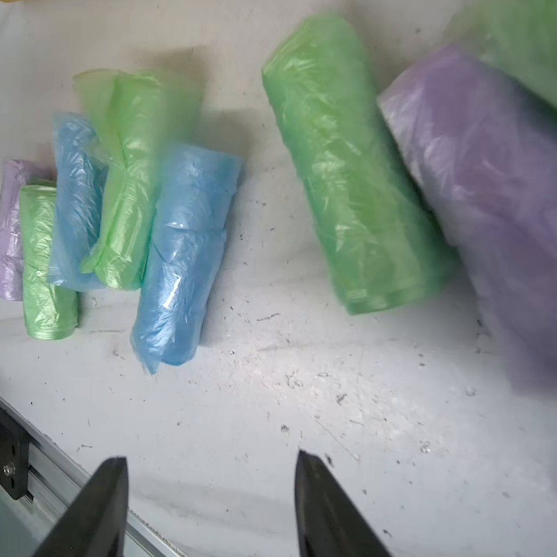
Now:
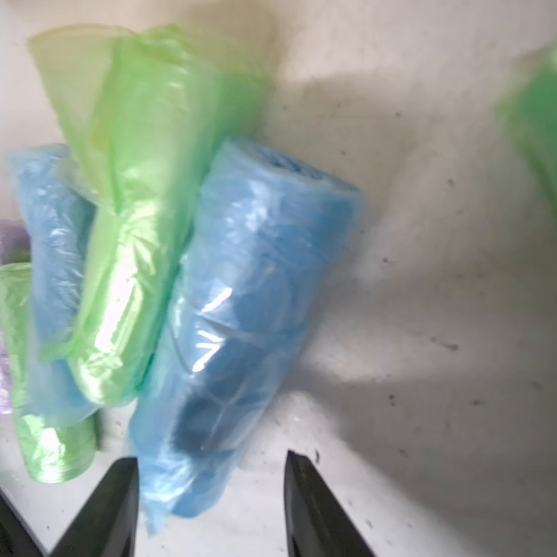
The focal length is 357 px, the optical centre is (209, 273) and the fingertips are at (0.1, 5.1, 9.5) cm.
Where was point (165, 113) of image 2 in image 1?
[151, 113]
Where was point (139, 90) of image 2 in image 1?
[135, 100]
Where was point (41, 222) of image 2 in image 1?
[70, 163]
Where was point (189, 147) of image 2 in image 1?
[162, 132]
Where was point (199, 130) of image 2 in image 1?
[167, 123]
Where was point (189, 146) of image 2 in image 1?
[162, 131]
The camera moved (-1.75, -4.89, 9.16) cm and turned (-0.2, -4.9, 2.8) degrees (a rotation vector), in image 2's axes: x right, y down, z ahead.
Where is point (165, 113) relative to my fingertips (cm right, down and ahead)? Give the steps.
Match in image 1: (151, 113)
Lens distortion: small, but non-square pixels can throw off triangulation
Estimated depth ~ 8.8 cm
Right of the camera ~ -1.1 cm
Down from the camera ~ -3.7 cm
From the fingertips = (right, down, depth) - fingertips = (-1.1, -3.7, 8.8) - (0.1, 5.1, 9.5) = (-1.2, -8.8, -0.7) cm
If I closed now, would that point be between the fingertips? no
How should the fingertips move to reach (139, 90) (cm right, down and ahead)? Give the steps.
Match in image 1: (135, 100)
Lens distortion: small, but non-square pixels can throw off triangulation
Estimated depth ~ 9.0 cm
Right of the camera ~ -1.8 cm
Down from the camera ~ -4.3 cm
From the fingertips = (right, down, depth) - fingertips = (-1.8, -4.3, 9.0) - (0.1, 5.1, 9.5) = (-1.9, -9.4, -0.5) cm
If I closed now, would that point be between the fingertips? no
